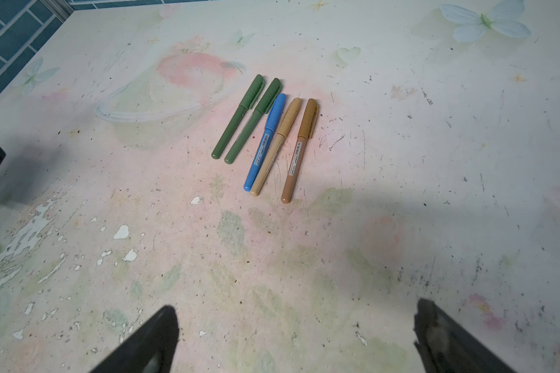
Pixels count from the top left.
**Question:** Figure out the distance from the fingertips to the green pen near [264, 105].
[a] 28.9 centimeters
[b] 58.4 centimeters
**Answer:** a

**Question:** Does the direction the gripper faces take it within 1 centimeter of the end brown pen near [309, 116]?
[a] Yes
[b] No
**Answer:** b

**Question:** What's the distance to the end brown pen near [309, 116] from the camera position?
[a] 87.4 centimeters
[b] 31.5 centimeters
[c] 145.7 centimeters
[d] 52.5 centimeters
**Answer:** b

